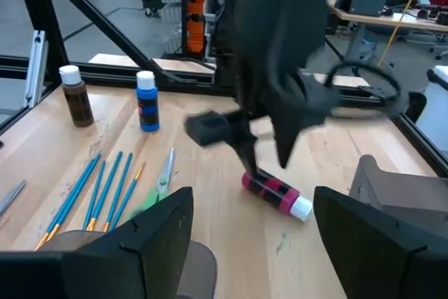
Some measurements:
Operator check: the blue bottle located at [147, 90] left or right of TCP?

Left

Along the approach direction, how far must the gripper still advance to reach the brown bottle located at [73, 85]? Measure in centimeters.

~32.9 cm

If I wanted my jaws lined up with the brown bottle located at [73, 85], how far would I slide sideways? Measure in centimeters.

Left 25.3 cm

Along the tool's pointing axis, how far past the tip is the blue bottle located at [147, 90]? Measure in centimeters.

~33.2 cm

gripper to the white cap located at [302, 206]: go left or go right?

Right

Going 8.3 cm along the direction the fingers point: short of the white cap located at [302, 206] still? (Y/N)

Y

